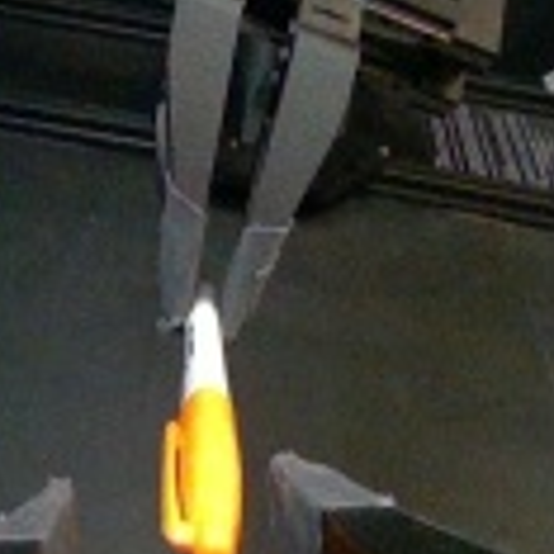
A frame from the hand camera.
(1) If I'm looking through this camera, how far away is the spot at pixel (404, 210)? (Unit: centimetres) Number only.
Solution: 66
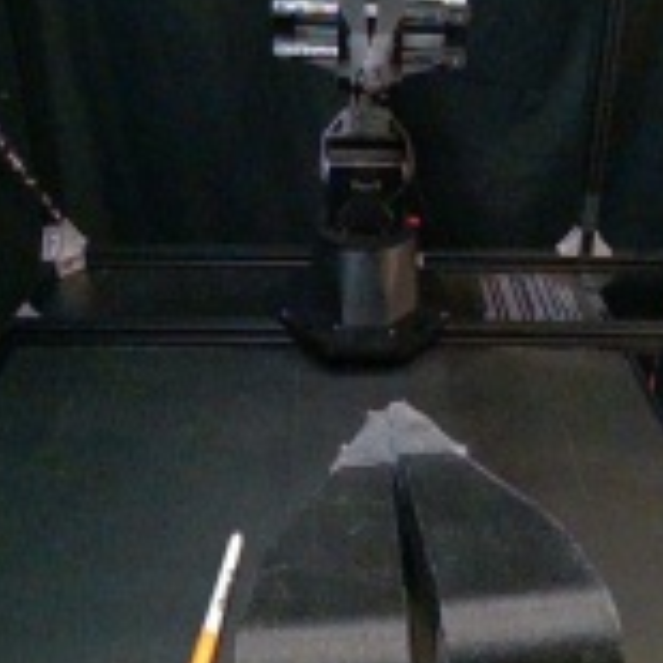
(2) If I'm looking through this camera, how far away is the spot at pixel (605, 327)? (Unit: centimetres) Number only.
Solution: 80
